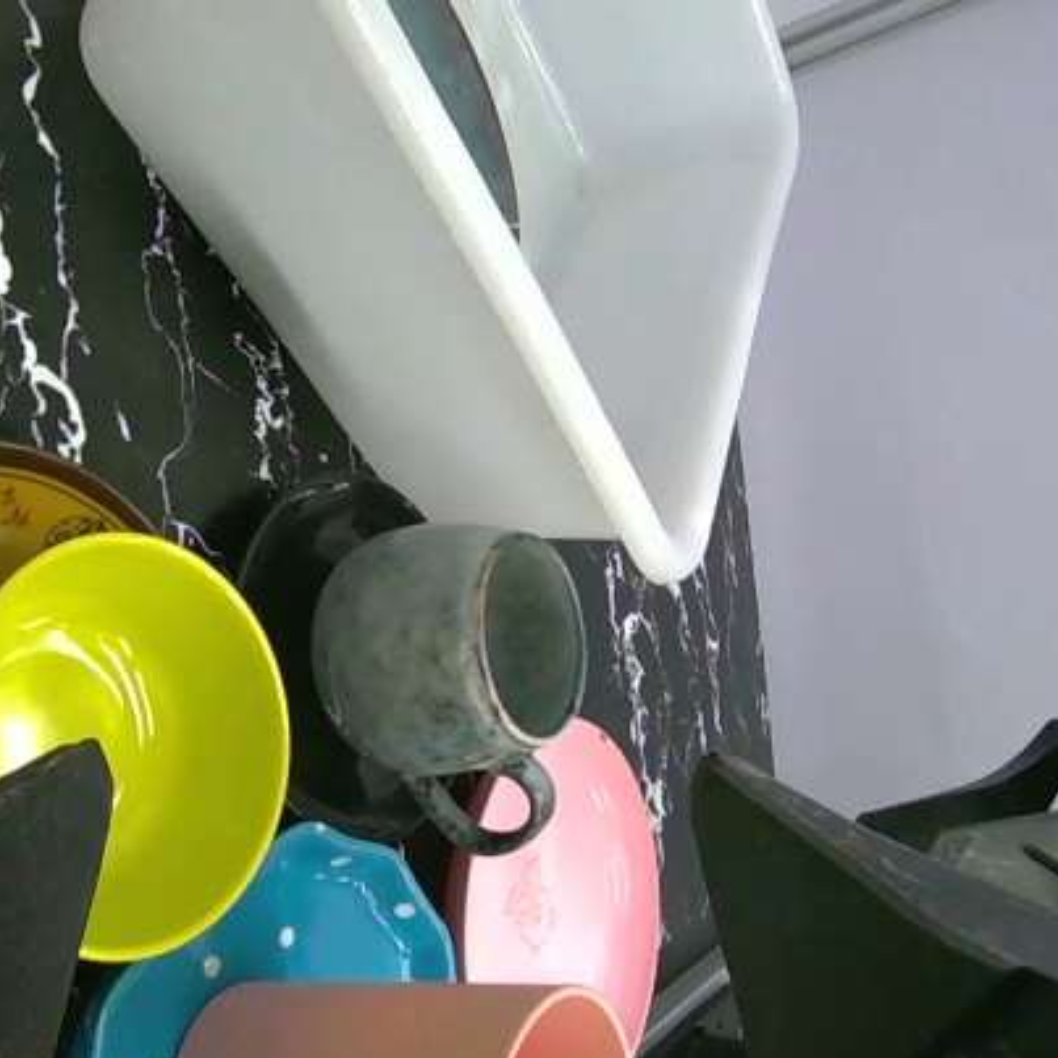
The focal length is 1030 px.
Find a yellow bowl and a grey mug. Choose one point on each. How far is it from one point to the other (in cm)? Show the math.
Yellow bowl: at (114, 641), depth ≈ 31.0 cm
Grey mug: at (447, 636), depth ≈ 34.6 cm
Offset across the image ≈ 10.2 cm
Depth offset = 34.6 - 31.0 = 3.6 cm
Distance = √(offset across the image² + depth offset²) = √(10.2² + 3.6²) = 10.8 cm
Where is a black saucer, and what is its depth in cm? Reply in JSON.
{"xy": [342, 788], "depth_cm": 39.4}
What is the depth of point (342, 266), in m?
0.354
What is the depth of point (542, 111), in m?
0.612
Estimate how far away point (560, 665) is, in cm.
40.2
